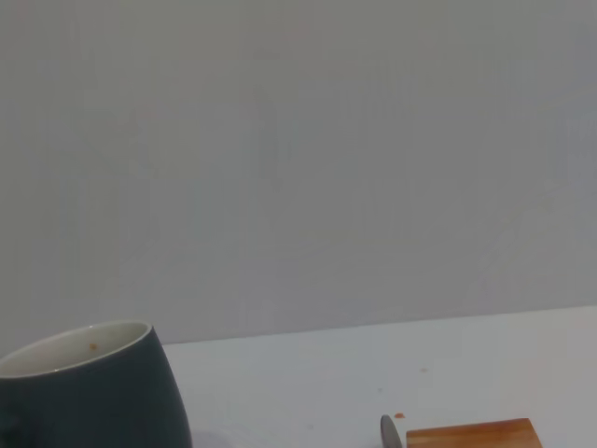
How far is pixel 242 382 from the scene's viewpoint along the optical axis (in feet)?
1.447

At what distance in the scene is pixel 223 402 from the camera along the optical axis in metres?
0.408

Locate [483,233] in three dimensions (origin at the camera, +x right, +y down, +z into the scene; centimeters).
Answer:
(15.5, 0.7, 49.3)

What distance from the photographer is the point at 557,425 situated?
0.308 metres

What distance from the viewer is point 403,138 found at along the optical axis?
486 mm

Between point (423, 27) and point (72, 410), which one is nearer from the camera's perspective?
point (72, 410)

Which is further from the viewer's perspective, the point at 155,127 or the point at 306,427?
the point at 155,127

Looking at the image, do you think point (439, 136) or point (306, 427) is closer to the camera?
point (306, 427)

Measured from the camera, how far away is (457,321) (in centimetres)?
49.9

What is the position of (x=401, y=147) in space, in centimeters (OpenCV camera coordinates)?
(8.3, -6.7, 48.8)

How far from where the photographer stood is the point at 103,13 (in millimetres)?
504

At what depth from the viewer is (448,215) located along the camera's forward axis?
0.494 metres

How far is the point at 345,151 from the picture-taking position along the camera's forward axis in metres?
0.496

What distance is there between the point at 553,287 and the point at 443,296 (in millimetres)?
92

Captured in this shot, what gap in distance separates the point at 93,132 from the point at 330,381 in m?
0.317

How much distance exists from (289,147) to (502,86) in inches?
7.25

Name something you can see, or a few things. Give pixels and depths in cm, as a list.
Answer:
- cup (89, 386): 25.7 cm

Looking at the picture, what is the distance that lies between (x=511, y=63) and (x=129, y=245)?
38.1 cm
